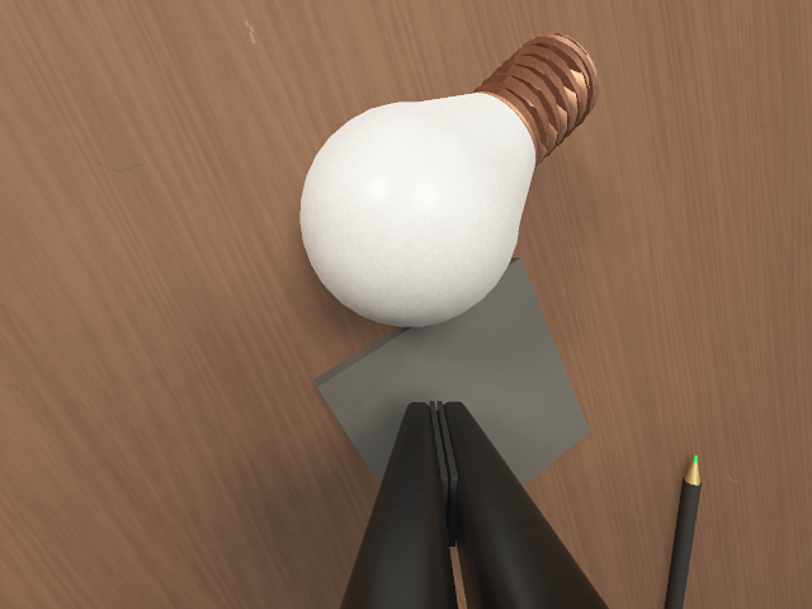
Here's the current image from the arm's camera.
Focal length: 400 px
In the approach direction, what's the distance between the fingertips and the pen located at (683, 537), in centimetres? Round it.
5 cm.
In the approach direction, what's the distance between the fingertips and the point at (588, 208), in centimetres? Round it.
5 cm.
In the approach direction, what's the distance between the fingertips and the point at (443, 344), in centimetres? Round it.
2 cm.
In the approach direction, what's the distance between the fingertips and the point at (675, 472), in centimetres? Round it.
6 cm.
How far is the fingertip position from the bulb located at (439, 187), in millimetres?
69 mm.
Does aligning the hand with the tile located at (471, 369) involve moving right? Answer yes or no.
Yes.
